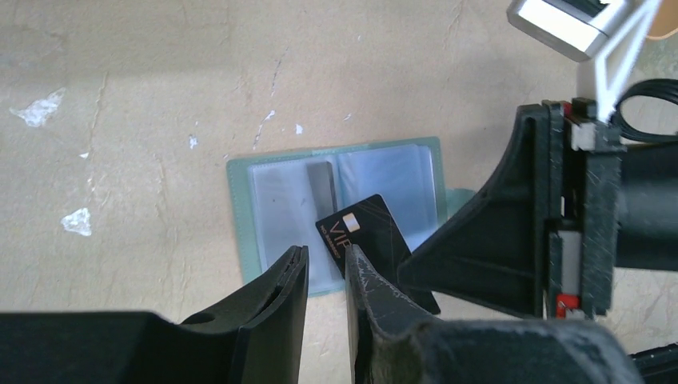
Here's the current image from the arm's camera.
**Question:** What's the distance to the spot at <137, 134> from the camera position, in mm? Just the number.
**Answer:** 218

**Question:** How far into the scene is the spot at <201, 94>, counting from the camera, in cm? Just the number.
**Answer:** 22.6

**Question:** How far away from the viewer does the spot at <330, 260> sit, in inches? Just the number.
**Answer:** 9.7

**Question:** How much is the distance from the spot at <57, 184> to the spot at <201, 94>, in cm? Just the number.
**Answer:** 10.3

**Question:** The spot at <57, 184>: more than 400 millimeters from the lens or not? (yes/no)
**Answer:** no

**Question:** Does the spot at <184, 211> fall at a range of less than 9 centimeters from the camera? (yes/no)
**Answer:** no

